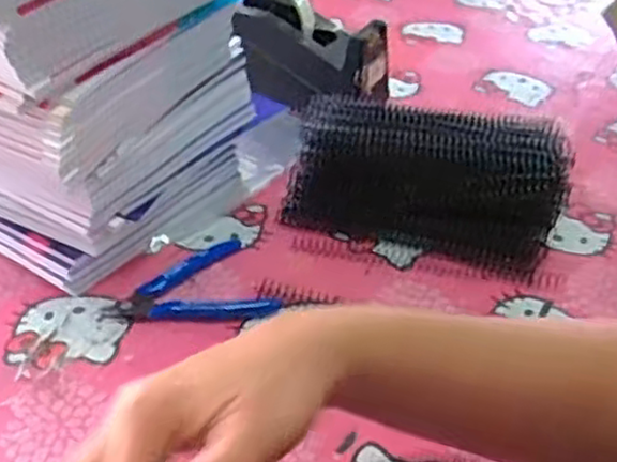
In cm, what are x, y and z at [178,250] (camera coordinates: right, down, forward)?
(-10.6, 1.6, 63.3)

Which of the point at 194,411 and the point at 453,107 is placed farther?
the point at 453,107

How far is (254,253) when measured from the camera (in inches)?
24.75

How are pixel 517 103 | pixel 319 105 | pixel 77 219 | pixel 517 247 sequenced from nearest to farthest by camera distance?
pixel 77 219 → pixel 517 247 → pixel 319 105 → pixel 517 103

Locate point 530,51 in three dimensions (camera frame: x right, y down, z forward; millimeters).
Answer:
(266, -215, 951)

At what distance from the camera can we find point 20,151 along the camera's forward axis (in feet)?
1.664

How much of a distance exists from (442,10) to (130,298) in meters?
0.695

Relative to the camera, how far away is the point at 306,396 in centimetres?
29.1

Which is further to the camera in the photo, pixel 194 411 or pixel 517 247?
pixel 517 247

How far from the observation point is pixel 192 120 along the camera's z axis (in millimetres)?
621

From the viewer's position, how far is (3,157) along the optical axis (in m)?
0.518

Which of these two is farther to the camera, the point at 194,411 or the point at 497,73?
the point at 497,73

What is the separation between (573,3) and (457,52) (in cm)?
24.9

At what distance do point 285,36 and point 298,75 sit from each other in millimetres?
43

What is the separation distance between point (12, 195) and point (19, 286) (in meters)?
0.070

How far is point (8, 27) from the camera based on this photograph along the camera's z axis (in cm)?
44.3

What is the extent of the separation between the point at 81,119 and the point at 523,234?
1.132ft

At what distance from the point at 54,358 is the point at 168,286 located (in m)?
0.104

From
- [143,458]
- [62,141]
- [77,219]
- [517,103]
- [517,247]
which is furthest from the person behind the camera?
[517,103]

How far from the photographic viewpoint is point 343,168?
0.651 metres

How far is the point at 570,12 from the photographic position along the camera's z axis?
1.059 meters

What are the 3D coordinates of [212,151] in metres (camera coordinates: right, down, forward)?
(-0.081, -0.067, 0.658)

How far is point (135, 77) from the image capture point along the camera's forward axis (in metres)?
0.539
